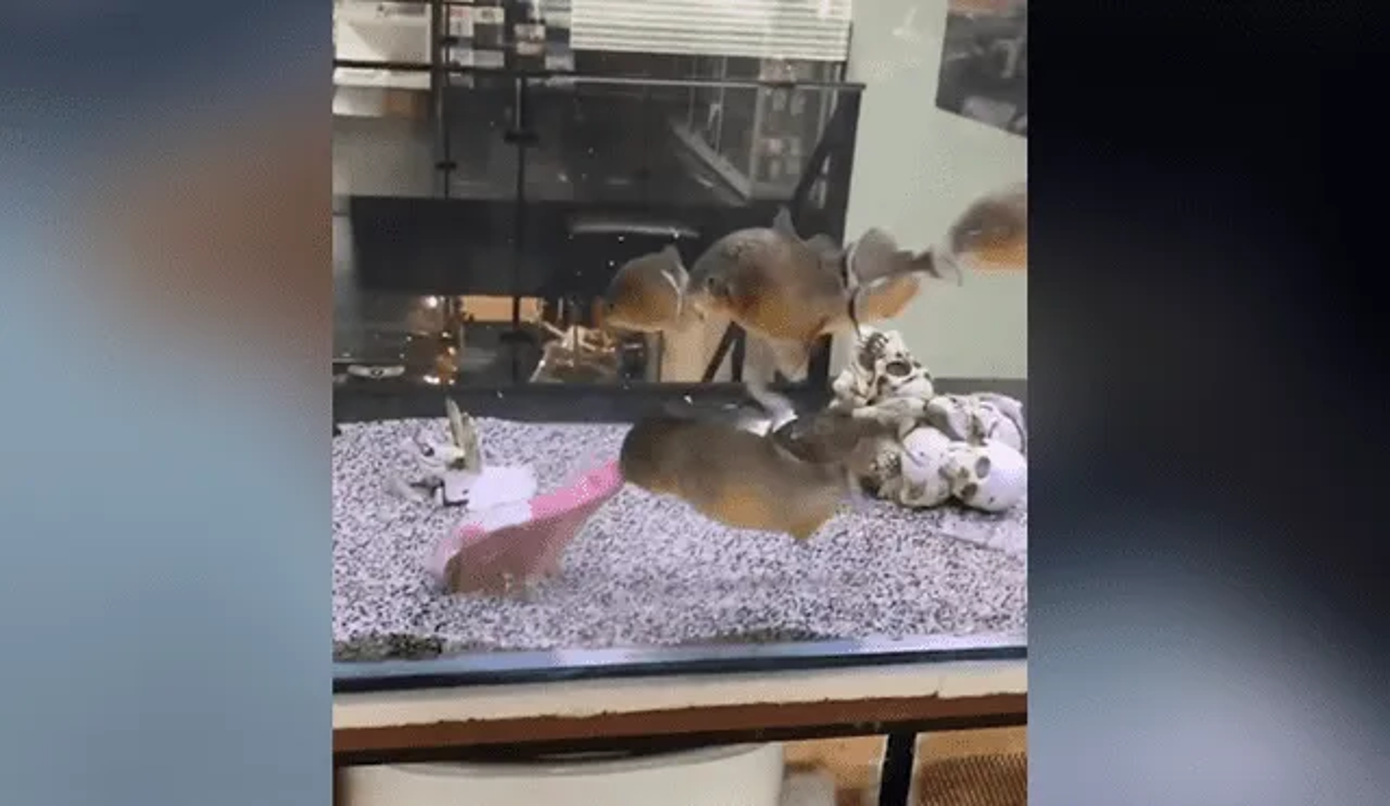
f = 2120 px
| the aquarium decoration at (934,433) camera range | 196cm |
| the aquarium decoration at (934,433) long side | 20cm |
